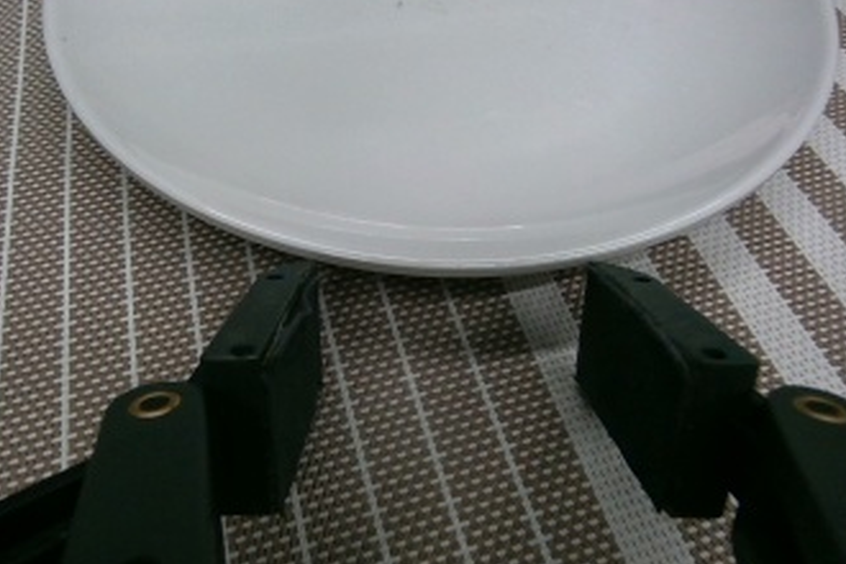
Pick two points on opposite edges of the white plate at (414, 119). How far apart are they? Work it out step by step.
Actual span ≈ 13.4 cm
Edge pixels: (83, 119), (813, 119)
Span in pixels = 813 - 83 = 730 px
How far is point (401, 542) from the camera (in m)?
0.09
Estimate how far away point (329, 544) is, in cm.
9.3
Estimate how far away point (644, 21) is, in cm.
15.3
